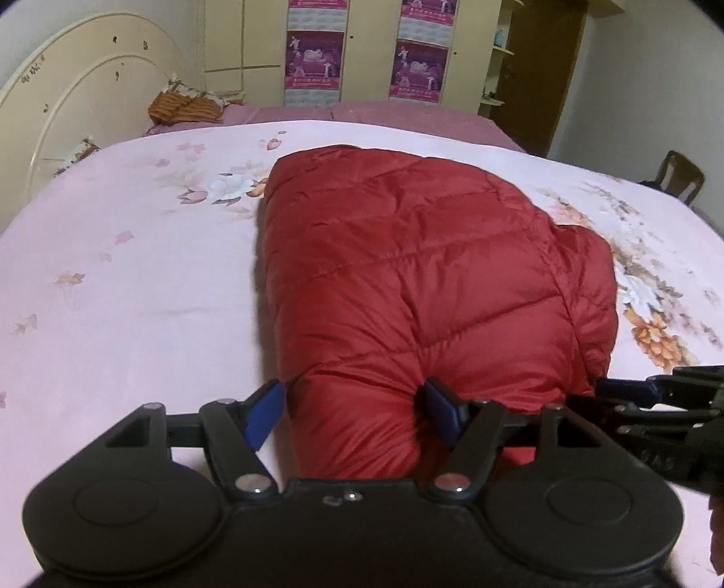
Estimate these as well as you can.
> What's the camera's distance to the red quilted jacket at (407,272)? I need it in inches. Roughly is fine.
7 inches
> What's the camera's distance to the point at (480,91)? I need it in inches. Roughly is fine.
82 inches
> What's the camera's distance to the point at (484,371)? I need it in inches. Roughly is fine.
6 inches
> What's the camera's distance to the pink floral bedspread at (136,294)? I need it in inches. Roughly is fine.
9 inches
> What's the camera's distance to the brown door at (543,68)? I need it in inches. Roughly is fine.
87 inches
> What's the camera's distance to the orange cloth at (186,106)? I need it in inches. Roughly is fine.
49 inches
